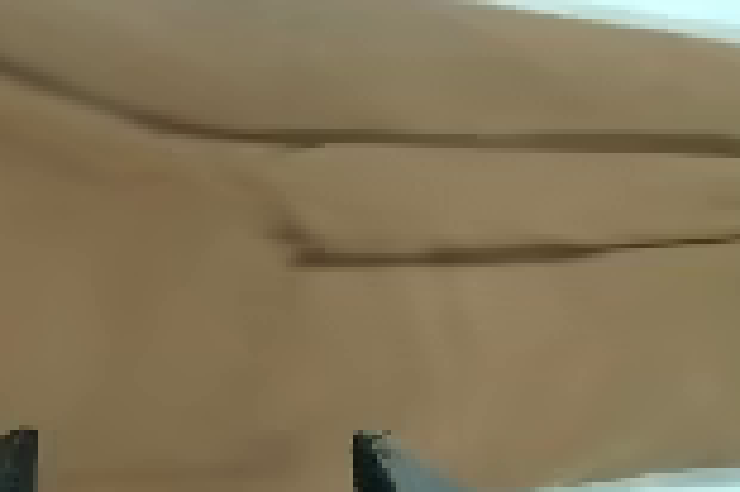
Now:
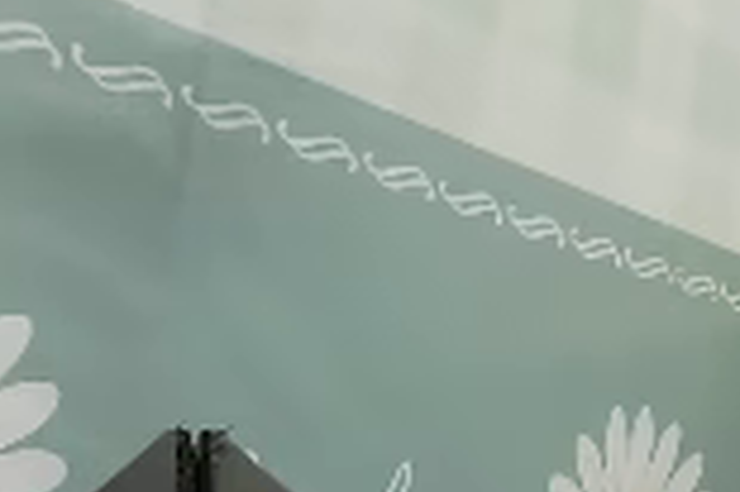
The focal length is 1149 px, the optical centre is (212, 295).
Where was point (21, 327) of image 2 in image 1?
out of view
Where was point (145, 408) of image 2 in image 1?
out of view
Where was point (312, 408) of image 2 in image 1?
out of view
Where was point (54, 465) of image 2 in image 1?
out of view
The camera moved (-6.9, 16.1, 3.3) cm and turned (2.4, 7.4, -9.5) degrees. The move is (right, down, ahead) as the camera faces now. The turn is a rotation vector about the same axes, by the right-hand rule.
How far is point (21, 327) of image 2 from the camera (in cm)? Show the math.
Match in image 1: out of view, so can't triangulate
Depth by eye ≈ 28.5 cm
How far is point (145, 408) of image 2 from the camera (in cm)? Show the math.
Match in image 1: out of view, so can't triangulate
Depth by eye ≈ 30.7 cm
